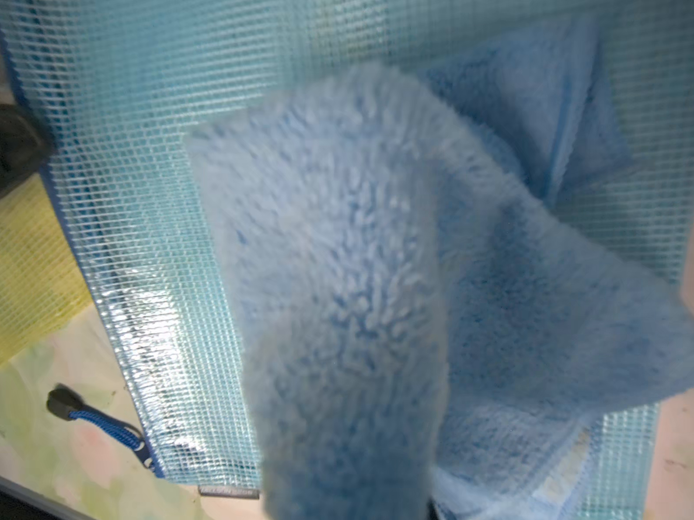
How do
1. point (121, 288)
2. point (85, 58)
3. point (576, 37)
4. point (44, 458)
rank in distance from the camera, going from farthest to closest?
point (44, 458), point (121, 288), point (85, 58), point (576, 37)

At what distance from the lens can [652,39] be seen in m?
0.079

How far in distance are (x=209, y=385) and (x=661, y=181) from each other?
0.203 m

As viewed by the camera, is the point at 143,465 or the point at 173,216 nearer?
the point at 173,216

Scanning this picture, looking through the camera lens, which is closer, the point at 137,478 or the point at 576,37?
the point at 576,37

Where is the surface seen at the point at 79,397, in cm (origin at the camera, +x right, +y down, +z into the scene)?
(-15.2, 7.4, 18.3)

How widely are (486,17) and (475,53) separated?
0.011m

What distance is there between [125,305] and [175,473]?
9.9 cm

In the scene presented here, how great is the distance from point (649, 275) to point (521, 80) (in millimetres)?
74

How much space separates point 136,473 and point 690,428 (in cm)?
28.4

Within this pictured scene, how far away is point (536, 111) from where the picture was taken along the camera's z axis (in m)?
0.087

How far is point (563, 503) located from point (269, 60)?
0.206 meters

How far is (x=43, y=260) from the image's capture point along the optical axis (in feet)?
0.520

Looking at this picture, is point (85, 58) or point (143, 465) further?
point (143, 465)

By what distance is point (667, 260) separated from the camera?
0.303 feet

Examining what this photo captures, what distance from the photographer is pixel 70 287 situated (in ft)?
0.523

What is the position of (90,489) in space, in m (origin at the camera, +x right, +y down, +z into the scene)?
(-0.165, 0.139, 0.205)

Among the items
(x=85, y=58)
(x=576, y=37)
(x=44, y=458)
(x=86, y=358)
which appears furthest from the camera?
(x=44, y=458)

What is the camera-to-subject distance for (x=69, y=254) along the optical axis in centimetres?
15.3

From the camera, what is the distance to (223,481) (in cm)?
17.1

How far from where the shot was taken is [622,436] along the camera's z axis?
0.361 feet

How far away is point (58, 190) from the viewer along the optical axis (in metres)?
0.140

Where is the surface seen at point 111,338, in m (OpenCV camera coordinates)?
(-0.116, 0.037, 0.158)
